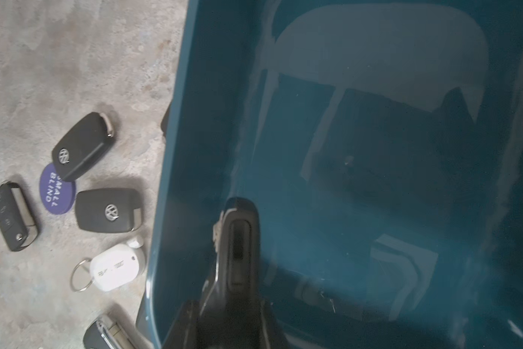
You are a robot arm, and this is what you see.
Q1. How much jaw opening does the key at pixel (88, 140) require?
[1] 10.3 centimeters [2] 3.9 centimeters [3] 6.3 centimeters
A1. [2] 3.9 centimeters

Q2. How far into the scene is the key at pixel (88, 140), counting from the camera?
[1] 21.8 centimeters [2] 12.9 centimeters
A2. [1] 21.8 centimeters

